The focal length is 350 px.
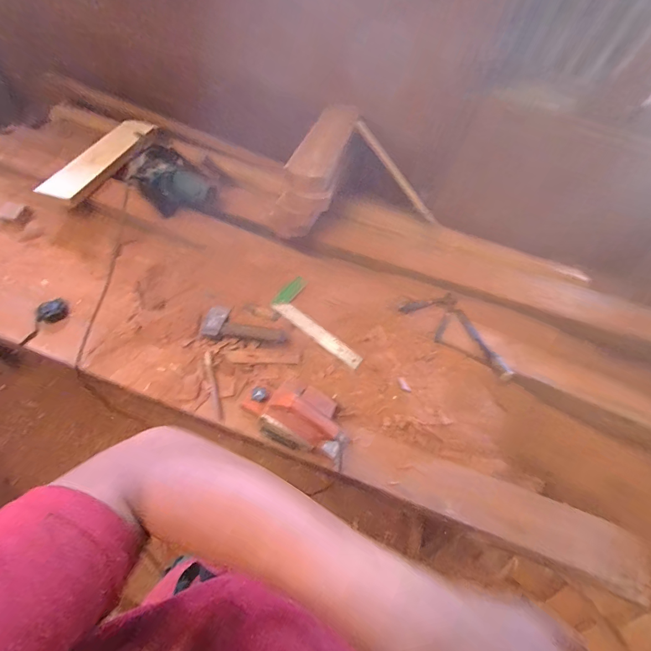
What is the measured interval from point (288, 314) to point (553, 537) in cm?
88.4

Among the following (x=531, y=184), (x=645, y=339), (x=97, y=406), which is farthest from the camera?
(x=531, y=184)

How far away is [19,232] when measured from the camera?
50.50 inches

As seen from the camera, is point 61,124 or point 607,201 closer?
point 607,201

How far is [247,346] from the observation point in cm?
98.7

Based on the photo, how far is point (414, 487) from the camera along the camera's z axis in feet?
2.82

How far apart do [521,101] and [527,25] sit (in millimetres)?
233

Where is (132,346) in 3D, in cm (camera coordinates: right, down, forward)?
(-55.1, 6.1, 101.0)

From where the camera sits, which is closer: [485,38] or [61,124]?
[485,38]

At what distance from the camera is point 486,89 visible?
1400 millimetres

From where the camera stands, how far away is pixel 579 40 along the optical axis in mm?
1244

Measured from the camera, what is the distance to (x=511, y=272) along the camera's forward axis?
1.14m

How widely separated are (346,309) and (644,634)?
1.60 metres

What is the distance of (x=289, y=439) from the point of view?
832 mm

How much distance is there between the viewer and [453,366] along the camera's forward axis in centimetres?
97.8

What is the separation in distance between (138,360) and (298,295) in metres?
0.49

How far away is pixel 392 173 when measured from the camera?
4.067ft

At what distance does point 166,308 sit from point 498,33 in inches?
59.70

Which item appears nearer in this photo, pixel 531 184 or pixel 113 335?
pixel 113 335

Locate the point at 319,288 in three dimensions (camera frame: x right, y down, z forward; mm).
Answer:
(-20, -115, 1089)

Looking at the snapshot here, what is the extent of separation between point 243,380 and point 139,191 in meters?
0.70

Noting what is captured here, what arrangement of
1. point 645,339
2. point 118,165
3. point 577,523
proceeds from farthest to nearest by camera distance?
1. point 118,165
2. point 645,339
3. point 577,523

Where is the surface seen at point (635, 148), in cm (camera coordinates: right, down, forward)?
(113.2, -64.6, 129.1)
